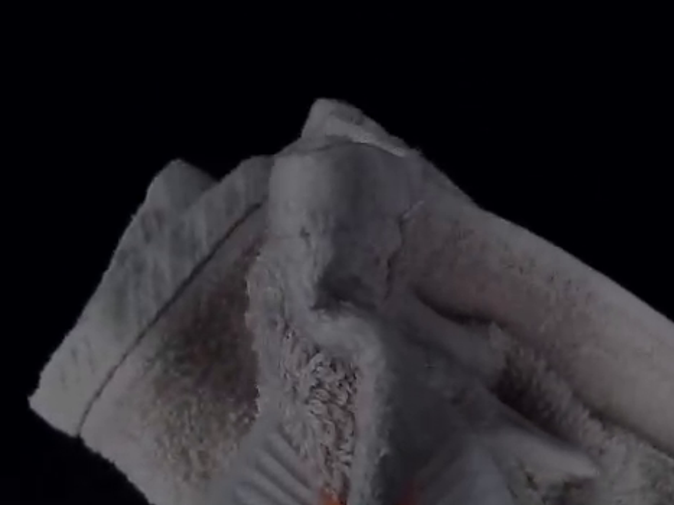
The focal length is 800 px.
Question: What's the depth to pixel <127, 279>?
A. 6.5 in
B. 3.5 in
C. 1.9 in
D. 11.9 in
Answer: A. 6.5 in

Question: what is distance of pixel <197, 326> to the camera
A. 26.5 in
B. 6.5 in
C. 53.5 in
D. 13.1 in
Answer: B. 6.5 in

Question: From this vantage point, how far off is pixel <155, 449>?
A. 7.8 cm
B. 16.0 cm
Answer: B. 16.0 cm

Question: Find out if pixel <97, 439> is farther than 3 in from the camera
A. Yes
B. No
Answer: A. Yes

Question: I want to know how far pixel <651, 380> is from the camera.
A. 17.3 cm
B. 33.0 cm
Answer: A. 17.3 cm

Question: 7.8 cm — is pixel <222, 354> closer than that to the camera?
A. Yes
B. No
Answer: B. No

